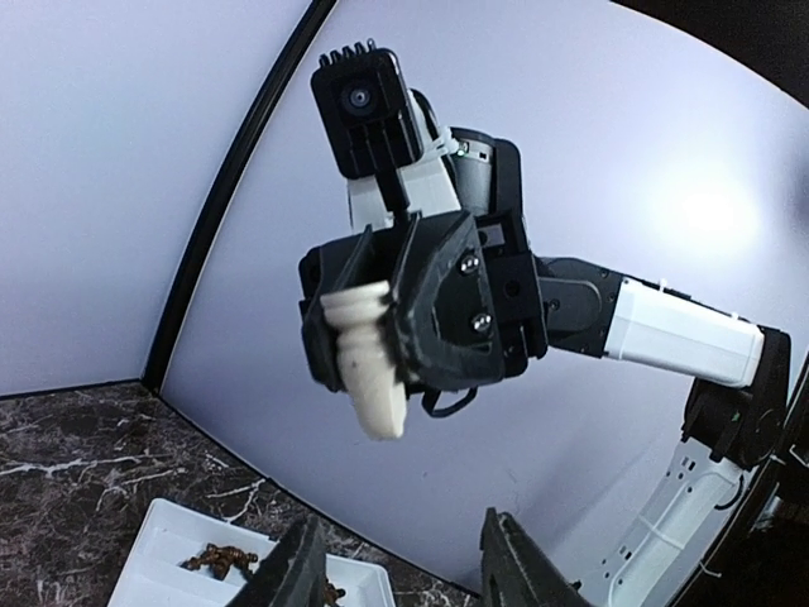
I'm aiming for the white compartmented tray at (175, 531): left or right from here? Left.
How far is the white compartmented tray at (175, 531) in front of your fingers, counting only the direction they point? 0.187 m.
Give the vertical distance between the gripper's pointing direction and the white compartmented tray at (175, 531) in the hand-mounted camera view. 0.290 m down.
